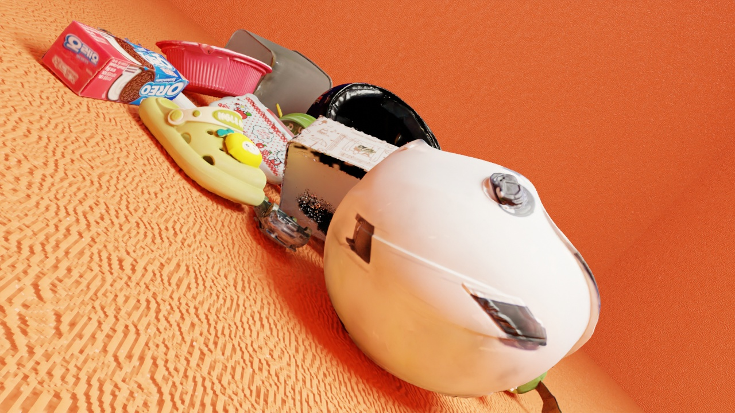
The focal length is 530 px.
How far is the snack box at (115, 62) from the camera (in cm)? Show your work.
Edges: (51, 45), (176, 96)
Physical size ≈ 15.9 cm
Size in the image = √((176 − 51)² + (96 − 45)²) = 135 px
Distance from the camera = focal length × physical size / size in the image = 530 × 15.9 / 135 = 62.4 cm
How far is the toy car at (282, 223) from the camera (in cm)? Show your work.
Edges: (254, 206), (304, 245)
Physical size ≈ 7.1 cm
Size in the image = √((304 − 254)² + (245 − 206)²) = 63 px
Distance from the camera = focal length × physical size / size in the image = 530 × 7.1 / 63 = 59.7 cm
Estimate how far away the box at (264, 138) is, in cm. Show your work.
Edges: (217, 100), (281, 182)
Physical size ≈ 15.8 cm
Size in the image = √((281 − 217)² + (182 − 100)²) = 104 px
Distance from the camera = focal length × physical size / size in the image = 530 × 15.8 / 104 = 80.5 cm
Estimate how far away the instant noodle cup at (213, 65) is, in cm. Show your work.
Edges: (156, 45), (271, 68)
Physical size ≈ 20.0 cm
Size in the image = √((271 − 156)² + (68 − 45)²) = 117 px
Distance from the camera = focal length × physical size / size in the image = 530 × 20.0 / 117 = 90.6 cm
